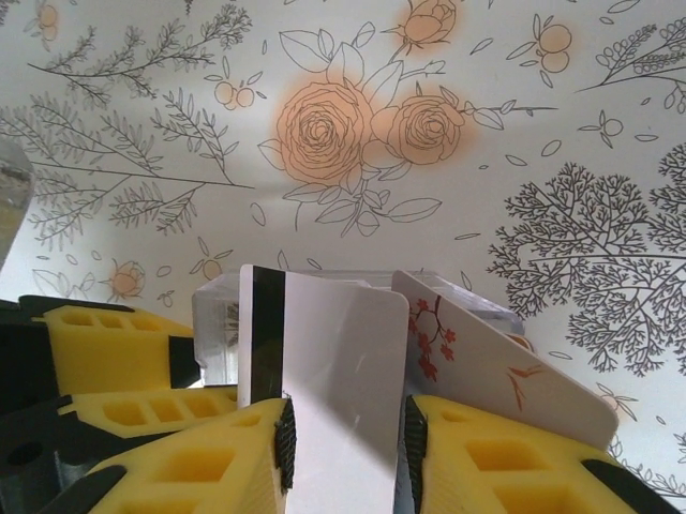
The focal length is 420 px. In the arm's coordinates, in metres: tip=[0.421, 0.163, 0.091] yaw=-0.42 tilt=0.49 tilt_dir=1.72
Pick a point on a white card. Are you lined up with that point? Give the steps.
White card: at (332, 344)
Spot straight below the gripper: (354, 411)
Offset right in the picture ≈ -0.007 m
Offset up in the picture ≈ 0.015 m
Picture right, in the arm's axes = (cos(yaw), sin(yaw)) = (cos(-0.42), sin(-0.42)) = (0.913, -0.408)
Picture up, in the arm's axes = (-sin(yaw), cos(yaw)) = (0.408, 0.913)
Move = offset right × picture right + offset up × picture up = -0.007 × (0.913, -0.408) + 0.015 × (0.408, 0.913) = (0.000, 0.017) m
Target = tip + move = (0.421, 0.163) + (0.000, 0.017) = (0.421, 0.180) m
Distance to move = √(0.000² + 0.017²) = 0.017 m
Lined up (within 0.02 m)? 0.017 < 0.02, so yes
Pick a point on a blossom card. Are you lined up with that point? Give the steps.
Blossom card: at (472, 363)
Spot straight below the gripper: (354, 411)
Offset right in the picture ≈ 0.025 m
Offset up in the picture ≈ 0.012 m
Picture right, in the arm's axes = (cos(yaw), sin(yaw)) = (cos(-0.42), sin(-0.42)) = (0.913, -0.408)
Picture up, in the arm's axes = (-sin(yaw), cos(yaw)) = (0.408, 0.913)
Move = offset right × picture right + offset up × picture up = 0.025 × (0.913, -0.408) + 0.012 × (0.408, 0.913) = (0.028, 0.001) m
Target = tip + move = (0.421, 0.163) + (0.028, 0.001) = (0.449, 0.164) m
Distance to move = √(0.028² + 0.001²) = 0.028 m
Lined up (within 0.02 m)? 0.028 ≥ 0.02, so no
